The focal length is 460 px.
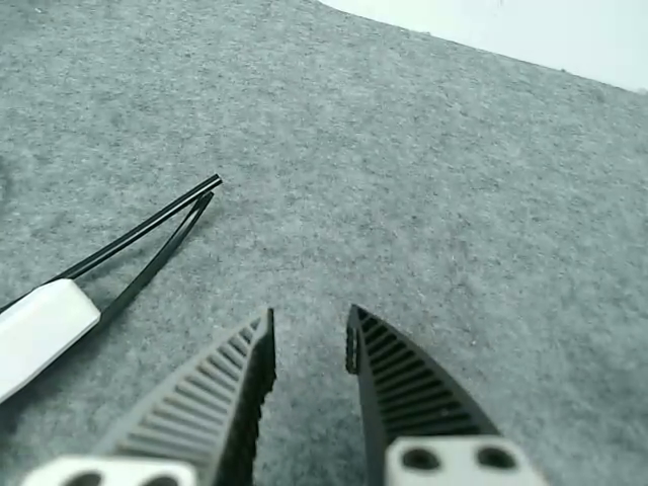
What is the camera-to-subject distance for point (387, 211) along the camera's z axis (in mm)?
224

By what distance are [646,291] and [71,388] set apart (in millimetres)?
257

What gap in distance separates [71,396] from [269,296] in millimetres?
76

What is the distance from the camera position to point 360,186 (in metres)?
0.229

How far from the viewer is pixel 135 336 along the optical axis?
0.543 feet

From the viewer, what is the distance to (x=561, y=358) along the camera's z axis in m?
0.200

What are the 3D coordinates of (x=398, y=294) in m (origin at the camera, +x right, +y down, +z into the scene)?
(0.036, 0.023, 0.198)

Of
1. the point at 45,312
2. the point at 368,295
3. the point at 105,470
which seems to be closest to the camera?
the point at 105,470

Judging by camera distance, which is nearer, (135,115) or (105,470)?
(105,470)

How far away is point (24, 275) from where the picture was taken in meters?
0.171

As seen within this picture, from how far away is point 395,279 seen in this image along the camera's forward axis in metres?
0.202

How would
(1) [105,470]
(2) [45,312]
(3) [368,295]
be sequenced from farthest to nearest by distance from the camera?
(3) [368,295], (2) [45,312], (1) [105,470]

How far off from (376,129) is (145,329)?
0.162 m

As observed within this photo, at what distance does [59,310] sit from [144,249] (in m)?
0.050

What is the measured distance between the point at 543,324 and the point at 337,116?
0.483 feet

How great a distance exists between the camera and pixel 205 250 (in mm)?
189

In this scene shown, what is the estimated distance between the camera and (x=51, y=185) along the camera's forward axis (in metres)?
0.195

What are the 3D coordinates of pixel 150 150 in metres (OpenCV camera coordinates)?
(-0.076, -0.042, 0.214)

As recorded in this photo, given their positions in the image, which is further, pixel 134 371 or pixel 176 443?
pixel 134 371

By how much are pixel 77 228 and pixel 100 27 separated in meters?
0.139

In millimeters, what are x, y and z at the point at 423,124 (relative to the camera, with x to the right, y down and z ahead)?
(64, -68, 271)

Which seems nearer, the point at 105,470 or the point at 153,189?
the point at 105,470

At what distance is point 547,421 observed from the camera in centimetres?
18.5
